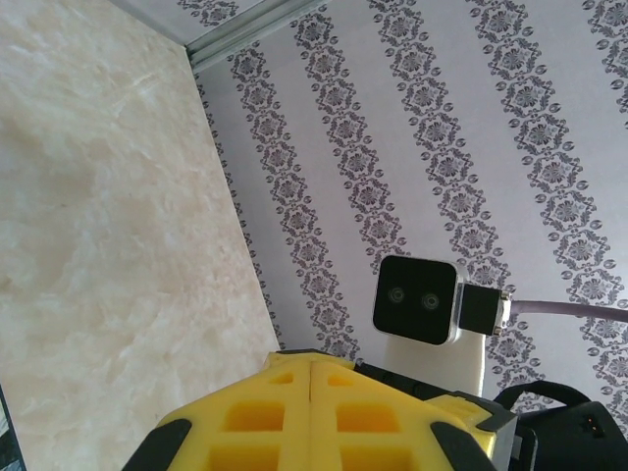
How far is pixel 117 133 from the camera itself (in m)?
0.434

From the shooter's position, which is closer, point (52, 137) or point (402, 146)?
point (52, 137)

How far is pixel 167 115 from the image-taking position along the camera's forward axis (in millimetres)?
540

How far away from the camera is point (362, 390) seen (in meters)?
0.074

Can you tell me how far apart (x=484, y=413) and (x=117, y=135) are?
0.444 meters

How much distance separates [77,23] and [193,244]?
283 mm

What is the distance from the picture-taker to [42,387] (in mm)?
279

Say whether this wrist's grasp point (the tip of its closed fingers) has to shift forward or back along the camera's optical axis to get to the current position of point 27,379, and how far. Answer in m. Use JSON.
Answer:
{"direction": "forward", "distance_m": 0.177}

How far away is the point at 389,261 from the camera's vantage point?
20.7cm

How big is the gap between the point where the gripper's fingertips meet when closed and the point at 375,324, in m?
0.117

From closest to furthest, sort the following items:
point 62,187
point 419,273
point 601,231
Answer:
point 419,273 → point 62,187 → point 601,231

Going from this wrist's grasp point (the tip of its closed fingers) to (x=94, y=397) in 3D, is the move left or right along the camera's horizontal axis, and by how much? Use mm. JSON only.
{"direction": "left", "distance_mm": 174}

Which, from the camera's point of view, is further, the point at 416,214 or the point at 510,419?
the point at 416,214

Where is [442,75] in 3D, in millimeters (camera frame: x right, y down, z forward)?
(211, -257, 601)

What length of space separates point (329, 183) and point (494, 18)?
0.351m

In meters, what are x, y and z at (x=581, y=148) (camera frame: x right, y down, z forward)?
(0.393, -0.129, 0.548)

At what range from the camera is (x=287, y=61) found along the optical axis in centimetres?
68.0

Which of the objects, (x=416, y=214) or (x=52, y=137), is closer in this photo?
(x=52, y=137)

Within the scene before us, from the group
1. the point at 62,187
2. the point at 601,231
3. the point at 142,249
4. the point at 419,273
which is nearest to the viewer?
the point at 419,273

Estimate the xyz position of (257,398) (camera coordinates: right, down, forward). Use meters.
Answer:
(-0.009, 0.030, 0.071)

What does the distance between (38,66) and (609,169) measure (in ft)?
2.322

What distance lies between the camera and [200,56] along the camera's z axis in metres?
0.708

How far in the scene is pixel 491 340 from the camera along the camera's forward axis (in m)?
0.606

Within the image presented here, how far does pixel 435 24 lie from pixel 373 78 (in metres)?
0.122

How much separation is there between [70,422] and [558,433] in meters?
0.327

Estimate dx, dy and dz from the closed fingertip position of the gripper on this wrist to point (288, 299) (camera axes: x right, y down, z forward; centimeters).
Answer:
(-3.5, 7.7, 61.2)

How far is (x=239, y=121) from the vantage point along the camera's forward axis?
71.6cm
